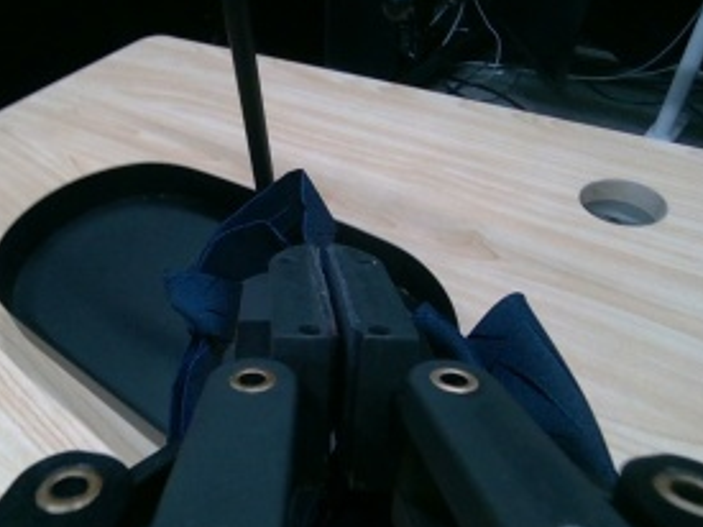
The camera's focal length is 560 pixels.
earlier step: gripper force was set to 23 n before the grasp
### How far into the scene is the spot at <277, 390>, counting from the camera?
roughly 6.9 cm

### Guess how far the tray located at <75, 267> is from the lens.
roughly 34.7 cm

### Checking: how far is the spot at <665, 428> from my camera right now?
roughly 26.0 cm

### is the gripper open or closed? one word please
closed

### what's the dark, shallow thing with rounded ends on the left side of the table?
it's a tray.

### What is the distance between the camera and the spot at <198, 438>?
roughly 5.9 cm

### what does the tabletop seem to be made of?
it looks like light-coloured wood or a wood-look laminate.

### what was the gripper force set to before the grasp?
it was set to 23 n.

